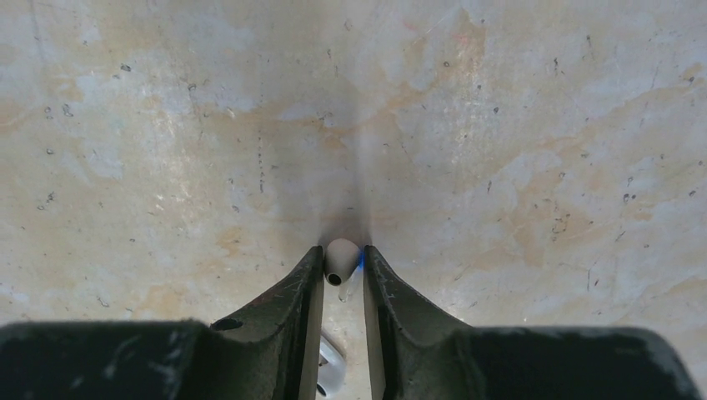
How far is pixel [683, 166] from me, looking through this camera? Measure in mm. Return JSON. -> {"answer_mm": 134}
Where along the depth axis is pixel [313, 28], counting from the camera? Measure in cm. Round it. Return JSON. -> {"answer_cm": 12}
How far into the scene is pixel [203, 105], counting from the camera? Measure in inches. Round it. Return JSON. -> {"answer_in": 5}
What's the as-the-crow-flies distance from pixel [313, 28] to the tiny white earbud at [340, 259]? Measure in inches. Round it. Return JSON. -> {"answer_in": 3}
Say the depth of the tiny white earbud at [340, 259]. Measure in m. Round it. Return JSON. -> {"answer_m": 0.14}
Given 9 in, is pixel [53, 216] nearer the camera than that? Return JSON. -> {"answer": true}
